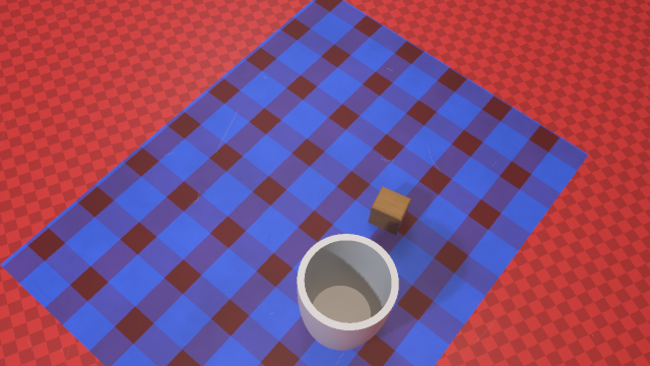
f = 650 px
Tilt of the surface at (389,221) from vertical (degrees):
1
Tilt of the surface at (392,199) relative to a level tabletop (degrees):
0
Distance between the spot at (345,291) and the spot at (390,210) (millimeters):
63
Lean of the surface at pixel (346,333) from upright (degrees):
1
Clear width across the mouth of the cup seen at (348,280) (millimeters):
51
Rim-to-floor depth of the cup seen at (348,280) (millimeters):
62
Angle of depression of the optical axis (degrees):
60
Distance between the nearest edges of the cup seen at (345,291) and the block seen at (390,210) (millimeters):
43
